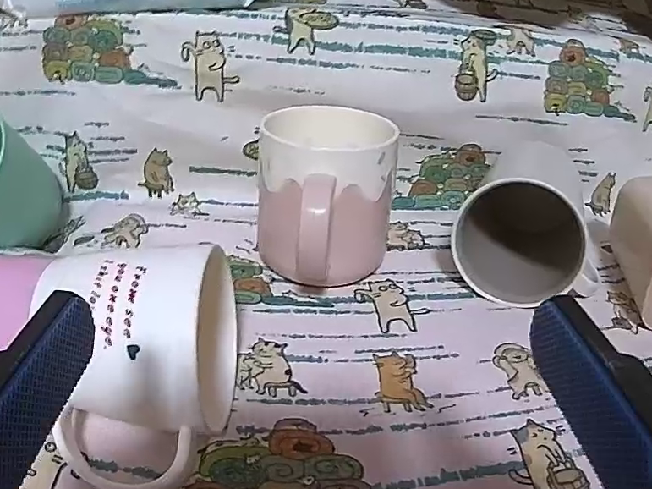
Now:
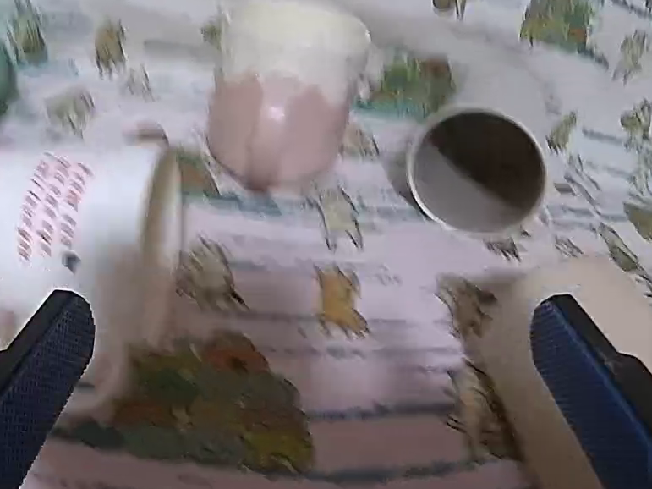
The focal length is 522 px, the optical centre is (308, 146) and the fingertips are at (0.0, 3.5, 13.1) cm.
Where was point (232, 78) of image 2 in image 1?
[274, 185]
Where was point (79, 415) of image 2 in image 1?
out of view
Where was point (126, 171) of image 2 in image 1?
[179, 267]
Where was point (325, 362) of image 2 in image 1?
[388, 438]
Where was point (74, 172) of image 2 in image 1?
[131, 272]
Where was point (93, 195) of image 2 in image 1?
[149, 289]
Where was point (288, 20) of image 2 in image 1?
[319, 123]
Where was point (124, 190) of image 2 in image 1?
[179, 284]
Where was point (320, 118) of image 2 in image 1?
[361, 213]
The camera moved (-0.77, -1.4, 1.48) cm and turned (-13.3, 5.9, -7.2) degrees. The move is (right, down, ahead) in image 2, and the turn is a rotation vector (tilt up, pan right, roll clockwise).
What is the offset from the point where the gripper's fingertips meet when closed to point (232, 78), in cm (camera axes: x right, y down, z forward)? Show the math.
In image 1: (274, 185)
Lens distortion: small
Without the rotation = (274, 185) rotated by (13.3, -5.9, 7.2) degrees = (222, 55)
Shift in y = 55 − 78 = -23 px
Pixels from centre = 55 − 146 = -91 px
Depth = (focal length × move down − pixels from centre × move ahead) ÷ shift = (522 × (-1.4) − (-91) × 1.48) ÷ (-23) = (-730.8 − (-134.68)) ÷ (-23) = -596.12 ÷ (-23) = 25.9 cm
Right of the camera = (x − centre x) × depth ÷ focal length = (232 − 308) × 25.9 ÷ 522 = -3.8 cm
Down from the camera = (y − centre y) × depth ÷ focal length = (78 − 146) × 25.9 ÷ 522 = -3.4 cm
Offset = (right, down, depth) − fingertips = (-3.8, -3.4, 25.9) − (0.0, 3.5, 13.1) = (-3.8, -6.9, 12.8) cm
Is that point where the fingertips would close? no
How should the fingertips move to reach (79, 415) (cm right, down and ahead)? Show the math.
In image 1: out of view, so can't triangulate
Depth by eye ≈ 16.1 cm
Right of the camera ≈ -8.5 cm
Down from the camera ≈ 10.0 cm
Offset = (right, down, depth) − fingertips = (-8.5, 10.0, 16.1) − (0.0, 3.5, 13.1) = (-8.5, 6.5, 3.0) cm
Is that point where the fingertips would close? no
